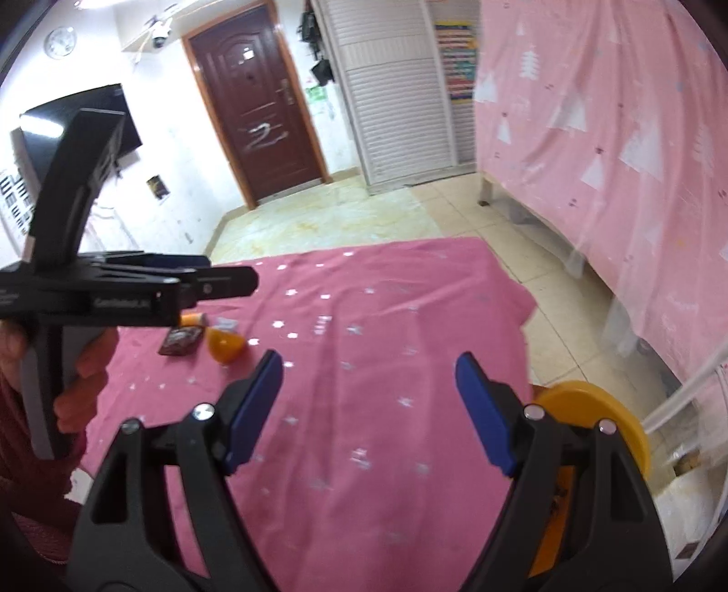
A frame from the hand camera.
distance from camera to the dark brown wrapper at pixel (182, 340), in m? 0.27 meters
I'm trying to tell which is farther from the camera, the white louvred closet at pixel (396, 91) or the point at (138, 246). The white louvred closet at pixel (396, 91)
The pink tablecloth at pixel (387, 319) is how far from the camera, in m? 0.26 meters
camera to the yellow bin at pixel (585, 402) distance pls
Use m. 0.24 meters
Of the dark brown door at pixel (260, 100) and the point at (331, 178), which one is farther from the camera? The point at (331, 178)
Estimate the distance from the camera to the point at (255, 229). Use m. 2.30 meters
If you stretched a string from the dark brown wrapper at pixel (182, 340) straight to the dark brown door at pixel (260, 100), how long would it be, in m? 2.66 meters
